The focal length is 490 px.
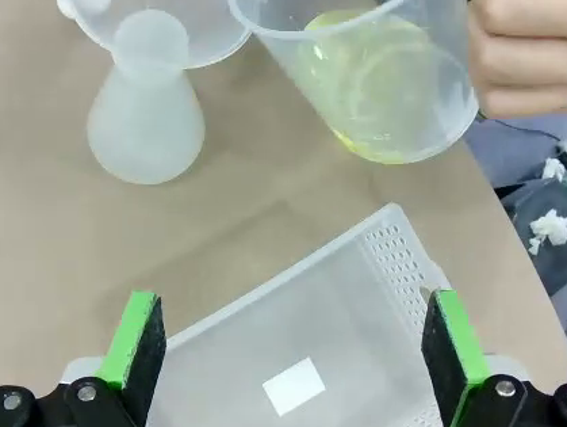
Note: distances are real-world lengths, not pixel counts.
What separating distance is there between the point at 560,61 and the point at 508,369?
126mm

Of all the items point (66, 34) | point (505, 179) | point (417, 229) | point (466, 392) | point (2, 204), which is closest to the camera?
point (466, 392)

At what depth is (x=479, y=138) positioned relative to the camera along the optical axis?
159.3 centimetres

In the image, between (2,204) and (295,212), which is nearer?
(2,204)

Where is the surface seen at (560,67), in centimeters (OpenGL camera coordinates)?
(10.9, 5.5, -16.5)

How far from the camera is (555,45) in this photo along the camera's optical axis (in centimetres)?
16.2

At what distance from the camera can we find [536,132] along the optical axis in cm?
167.7

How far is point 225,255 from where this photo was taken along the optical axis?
1.431ft

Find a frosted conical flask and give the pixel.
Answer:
(145, 129)

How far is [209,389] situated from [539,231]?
96.9cm

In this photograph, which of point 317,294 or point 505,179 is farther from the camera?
point 505,179

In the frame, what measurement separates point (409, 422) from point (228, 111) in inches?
14.08

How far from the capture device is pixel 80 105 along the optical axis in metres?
0.42

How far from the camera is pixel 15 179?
1.290 ft

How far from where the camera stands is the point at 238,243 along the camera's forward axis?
44.2cm

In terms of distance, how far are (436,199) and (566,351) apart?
271 mm

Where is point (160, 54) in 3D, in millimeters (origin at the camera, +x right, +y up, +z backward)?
(-73, 93, -273)

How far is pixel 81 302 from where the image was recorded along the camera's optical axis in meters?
0.39

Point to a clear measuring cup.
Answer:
(361,16)
